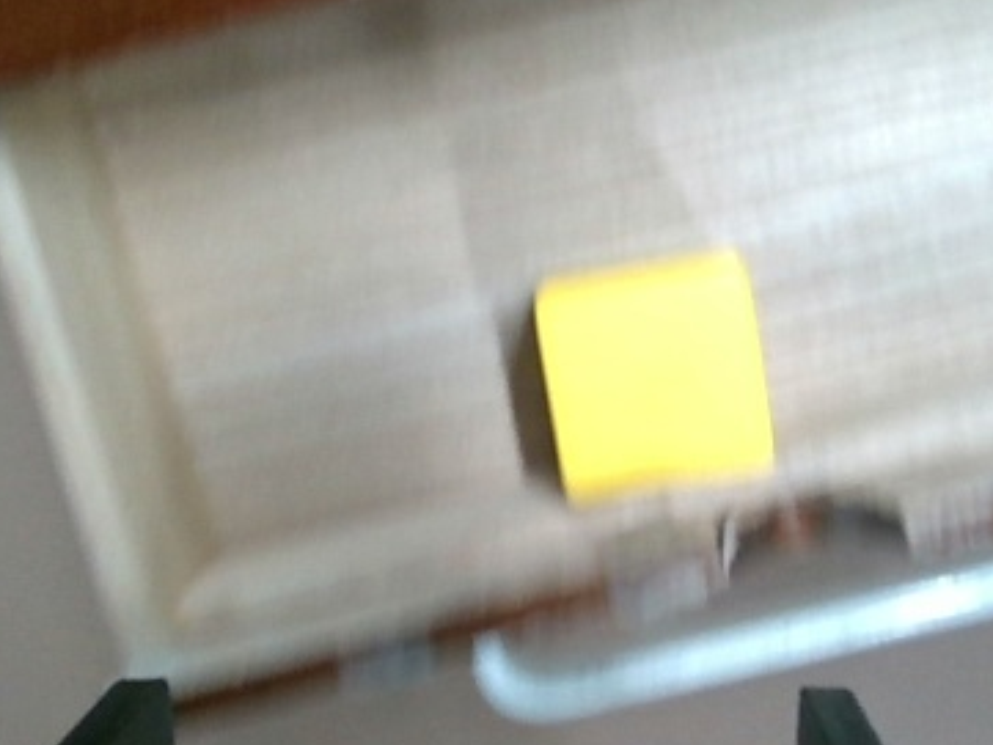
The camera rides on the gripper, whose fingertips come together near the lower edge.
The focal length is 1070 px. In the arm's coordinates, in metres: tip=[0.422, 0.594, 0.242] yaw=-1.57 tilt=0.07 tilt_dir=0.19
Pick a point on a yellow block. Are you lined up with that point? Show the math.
Yellow block: pixel (653, 364)
Spot straight below the gripper: (519, 570)
Offset right in the picture ≈ 0.031 m
Offset up in the picture ≈ 0.046 m
Picture right, in the arm's axes = (cos(yaw), sin(yaw)) = (cos(-1.57), sin(-1.57)) = (0.001, -1.000)
Picture up, in the arm's axes = (-sin(yaw), cos(yaw)) = (1.000, 0.001)
Move = offset right × picture right + offset up × picture up = 0.031 × (0.001, -1.000) + 0.046 × (1.000, 0.001) = (0.046, -0.031) m
New position = tip + move = (0.422, 0.594) + (0.046, -0.031) = (0.468, 0.563) m
Distance to move = √(0.046² + (-0.031)²) = 0.055 m
Lined up (within 0.02 m)? 0.055 ≥ 0.02, so no
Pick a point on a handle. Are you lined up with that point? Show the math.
Handle: pixel (848, 597)
Spot straight below the gripper: (519, 570)
Offset right in the picture ≈ 0.083 m
Offset up in the picture ≈ -0.017 m
Picture right, in the arm's axes = (cos(yaw), sin(yaw)) = (cos(-1.57), sin(-1.57)) = (0.001, -1.000)
Picture up, in the arm's axes = (-sin(yaw), cos(yaw)) = (1.000, 0.001)
Move = offset right × picture right + offset up × picture up = 0.083 × (0.001, -1.000) + (-0.017) × (1.000, 0.001) = (-0.017, -0.083) m
New position = tip + move = (0.422, 0.594) + (-0.017, -0.083) = (0.405, 0.511) m
Distance to move = √((-0.017)² + (-0.083)²) = 0.085 m
Lined up (within 0.02 m)? 0.085 ≥ 0.02, so no
